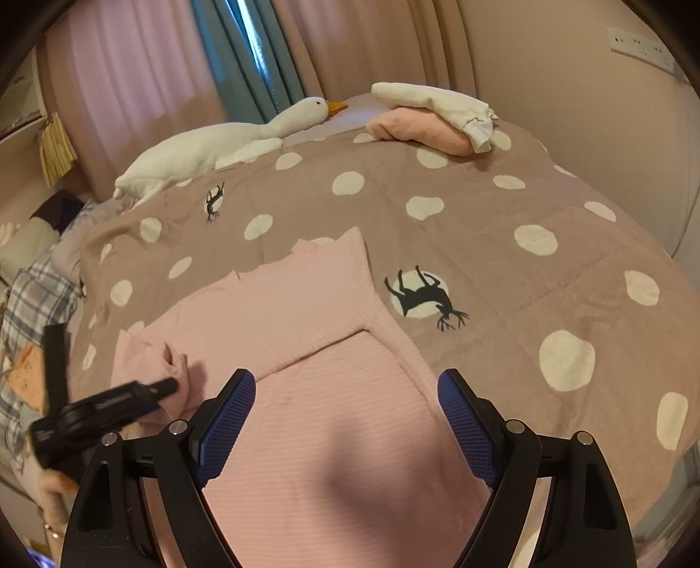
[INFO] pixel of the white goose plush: (210,149)
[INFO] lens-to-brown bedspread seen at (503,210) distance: 36.9 cm
